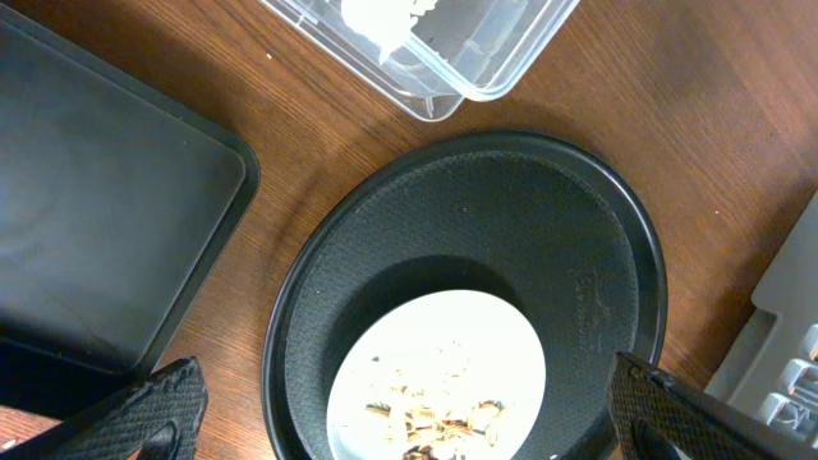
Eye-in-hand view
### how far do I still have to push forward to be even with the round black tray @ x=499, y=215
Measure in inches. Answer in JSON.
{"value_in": 9.4}

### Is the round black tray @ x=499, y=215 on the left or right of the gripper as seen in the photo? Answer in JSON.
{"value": "right"}

